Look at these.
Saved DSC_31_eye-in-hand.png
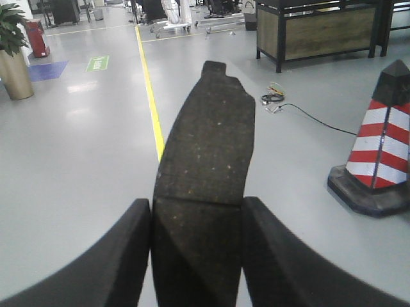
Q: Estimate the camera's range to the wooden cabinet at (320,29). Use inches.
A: 126.1 inches
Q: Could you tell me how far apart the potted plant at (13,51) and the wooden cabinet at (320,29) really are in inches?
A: 120.3 inches
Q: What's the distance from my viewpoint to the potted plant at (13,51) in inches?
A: 122.4 inches
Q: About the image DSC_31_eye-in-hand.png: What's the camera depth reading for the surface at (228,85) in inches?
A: 5.8 inches
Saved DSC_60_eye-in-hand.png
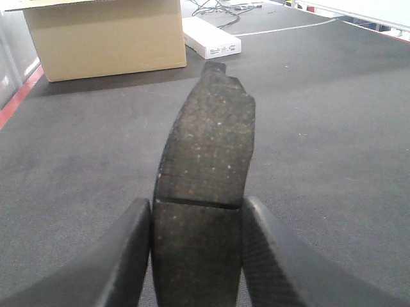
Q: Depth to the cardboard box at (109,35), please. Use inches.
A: 37.2 inches
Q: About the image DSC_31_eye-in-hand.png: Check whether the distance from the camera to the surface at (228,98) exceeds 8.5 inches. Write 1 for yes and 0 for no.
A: 0
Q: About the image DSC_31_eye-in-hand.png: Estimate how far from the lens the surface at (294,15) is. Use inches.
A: 122.0 inches
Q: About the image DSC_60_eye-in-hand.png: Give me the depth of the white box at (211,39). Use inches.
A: 44.5 inches
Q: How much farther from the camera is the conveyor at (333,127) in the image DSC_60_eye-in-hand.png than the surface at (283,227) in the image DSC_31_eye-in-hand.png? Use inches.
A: 20.6 inches
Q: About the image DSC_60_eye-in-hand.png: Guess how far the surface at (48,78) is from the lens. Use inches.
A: 38.7 inches
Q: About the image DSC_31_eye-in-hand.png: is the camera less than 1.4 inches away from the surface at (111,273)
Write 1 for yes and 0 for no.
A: 0
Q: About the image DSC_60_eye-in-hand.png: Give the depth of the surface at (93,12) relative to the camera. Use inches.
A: 35.6 inches
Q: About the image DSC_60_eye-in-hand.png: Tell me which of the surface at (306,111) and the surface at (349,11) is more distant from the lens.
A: The surface at (349,11)
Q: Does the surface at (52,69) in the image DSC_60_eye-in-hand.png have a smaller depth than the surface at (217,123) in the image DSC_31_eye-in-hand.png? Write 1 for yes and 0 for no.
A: 0
